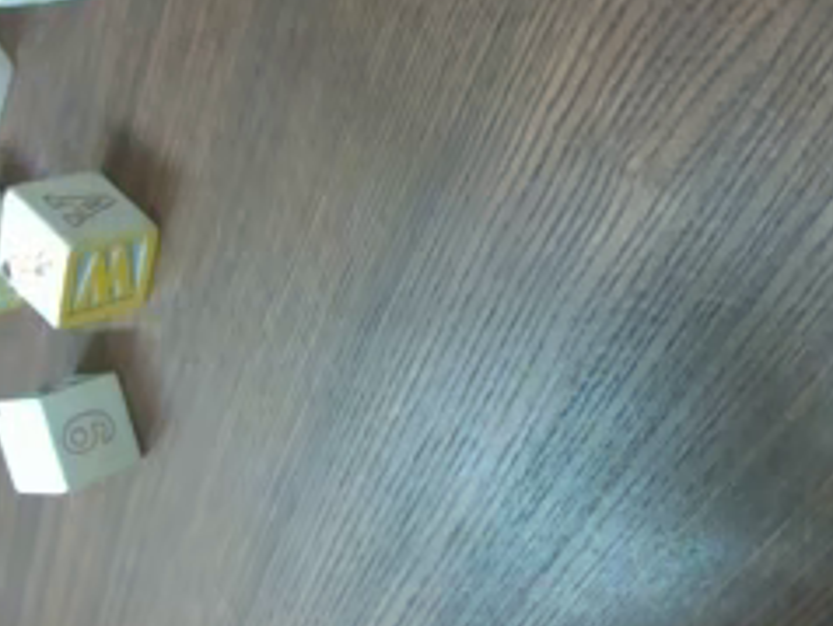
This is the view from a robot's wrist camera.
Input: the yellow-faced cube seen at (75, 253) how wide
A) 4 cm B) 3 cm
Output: A
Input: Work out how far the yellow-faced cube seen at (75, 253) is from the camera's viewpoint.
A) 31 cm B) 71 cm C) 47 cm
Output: A
